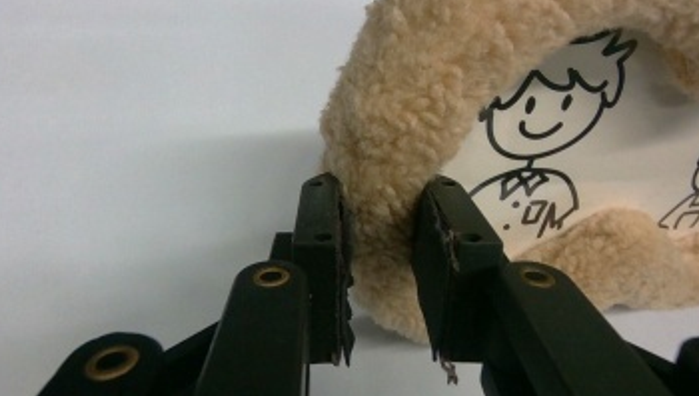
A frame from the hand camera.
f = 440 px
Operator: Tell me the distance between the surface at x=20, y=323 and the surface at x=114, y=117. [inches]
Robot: 3.5 in
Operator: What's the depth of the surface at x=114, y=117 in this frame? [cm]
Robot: 18.2 cm
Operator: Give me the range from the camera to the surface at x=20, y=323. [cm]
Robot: 13.0 cm
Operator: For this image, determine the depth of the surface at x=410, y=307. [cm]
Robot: 12.1 cm
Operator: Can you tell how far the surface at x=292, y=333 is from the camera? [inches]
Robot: 2.4 in
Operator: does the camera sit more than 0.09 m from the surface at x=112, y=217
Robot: yes
